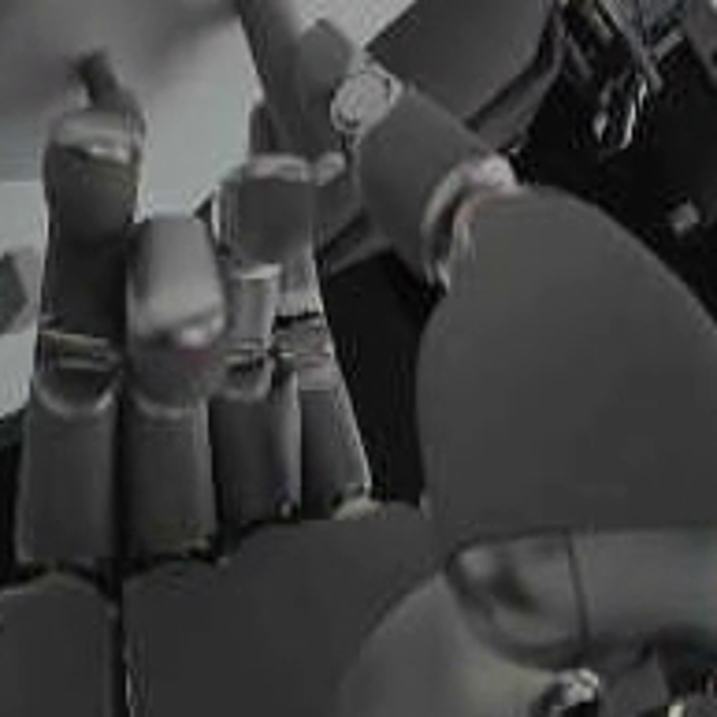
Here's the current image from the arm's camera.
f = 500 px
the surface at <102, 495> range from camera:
85 millimetres.
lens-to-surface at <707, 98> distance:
886 millimetres.
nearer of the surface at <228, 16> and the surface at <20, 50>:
The surface at <20, 50>.
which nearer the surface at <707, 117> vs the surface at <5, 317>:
The surface at <5, 317>.
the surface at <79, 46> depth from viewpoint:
101 millimetres.
